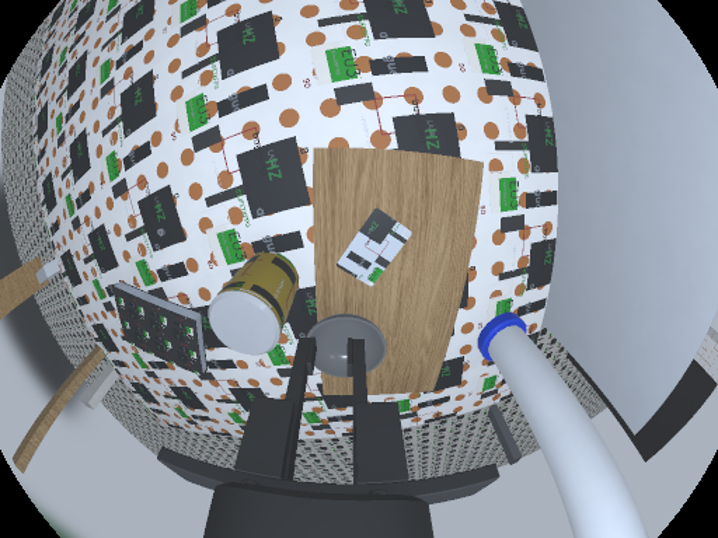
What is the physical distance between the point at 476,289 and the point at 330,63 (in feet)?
1.129

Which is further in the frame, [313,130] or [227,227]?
[227,227]

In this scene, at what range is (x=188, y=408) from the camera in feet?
1.436

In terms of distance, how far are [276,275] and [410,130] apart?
0.701 feet

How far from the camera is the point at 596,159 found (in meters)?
0.317

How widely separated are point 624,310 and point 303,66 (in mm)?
701

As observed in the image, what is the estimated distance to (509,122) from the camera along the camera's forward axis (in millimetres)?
236

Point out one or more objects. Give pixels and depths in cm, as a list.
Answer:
- card [373,247]: 29.6 cm
- book [161,328]: 31.5 cm
- bowl [337,342]: 34.7 cm
- can [255,304]: 19.8 cm

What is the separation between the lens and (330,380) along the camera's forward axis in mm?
386

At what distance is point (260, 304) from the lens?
0.200m

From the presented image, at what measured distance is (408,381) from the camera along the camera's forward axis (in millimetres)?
395

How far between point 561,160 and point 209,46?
72.5 cm

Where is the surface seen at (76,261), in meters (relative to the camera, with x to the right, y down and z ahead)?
(-0.587, -0.016, 0.277)

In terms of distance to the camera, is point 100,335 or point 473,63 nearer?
point 473,63

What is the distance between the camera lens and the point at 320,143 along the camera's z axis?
24.7cm

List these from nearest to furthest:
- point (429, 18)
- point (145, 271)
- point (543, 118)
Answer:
point (429, 18)
point (543, 118)
point (145, 271)

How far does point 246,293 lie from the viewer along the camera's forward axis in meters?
0.198

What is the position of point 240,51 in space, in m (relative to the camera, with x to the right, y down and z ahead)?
(-0.140, -0.257, 0.191)
